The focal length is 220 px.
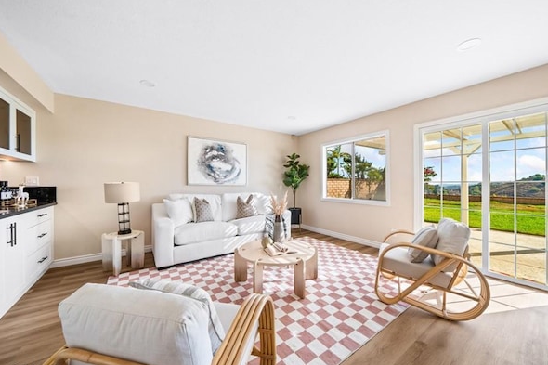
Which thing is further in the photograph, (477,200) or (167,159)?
(167,159)

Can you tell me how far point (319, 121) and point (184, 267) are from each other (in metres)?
3.46

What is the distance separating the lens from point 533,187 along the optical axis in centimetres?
235

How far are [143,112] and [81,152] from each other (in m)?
1.05

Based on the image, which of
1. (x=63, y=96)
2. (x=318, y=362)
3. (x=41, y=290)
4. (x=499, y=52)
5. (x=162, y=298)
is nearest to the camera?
(x=162, y=298)

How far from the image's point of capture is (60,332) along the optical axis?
183 cm

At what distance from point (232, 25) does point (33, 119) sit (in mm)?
3048

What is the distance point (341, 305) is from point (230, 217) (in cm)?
245

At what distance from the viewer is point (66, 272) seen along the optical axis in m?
2.91

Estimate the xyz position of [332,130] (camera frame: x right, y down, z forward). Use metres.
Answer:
(1.28, -1.13, 4.67)

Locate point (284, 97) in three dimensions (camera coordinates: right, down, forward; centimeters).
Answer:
(17, -125, 317)

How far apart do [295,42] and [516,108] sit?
265 cm

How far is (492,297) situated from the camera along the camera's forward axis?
86.2 inches

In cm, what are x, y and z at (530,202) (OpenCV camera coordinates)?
(292, 23, 238)

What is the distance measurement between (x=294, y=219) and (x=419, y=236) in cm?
298

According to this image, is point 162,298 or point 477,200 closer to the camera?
point 162,298

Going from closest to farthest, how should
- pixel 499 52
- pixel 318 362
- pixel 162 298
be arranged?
pixel 162 298 < pixel 318 362 < pixel 499 52

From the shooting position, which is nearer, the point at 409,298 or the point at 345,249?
the point at 409,298

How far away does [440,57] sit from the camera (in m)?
2.12

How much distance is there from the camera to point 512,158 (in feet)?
8.18

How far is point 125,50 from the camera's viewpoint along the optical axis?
2.12m

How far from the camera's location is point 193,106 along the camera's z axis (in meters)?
3.60

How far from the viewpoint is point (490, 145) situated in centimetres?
264
